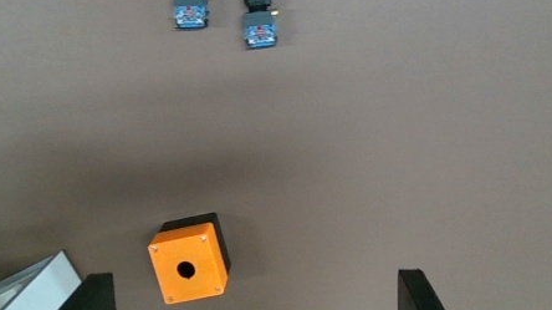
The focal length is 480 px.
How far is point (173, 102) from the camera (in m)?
0.588
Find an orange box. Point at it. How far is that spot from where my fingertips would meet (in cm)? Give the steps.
Where the fingertips would meet: at (257, 279), depth: about 16.4 cm
Orange box: at (188, 250), depth: about 55.7 cm
Ahead = object depth - fingertip depth = 55.7 - 16.4 = 39.3 cm
Right of the fingertips: about -10.6 cm
Down from the fingertips: about 11.0 cm
Straight-line distance = sqrt(ahead^2 + right^2 + down^2) = sqrt(39.3^2 + (-10.6)^2 + 11.0^2) = 42.2 cm
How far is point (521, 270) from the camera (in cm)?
61.3
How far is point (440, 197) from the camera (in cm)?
59.9
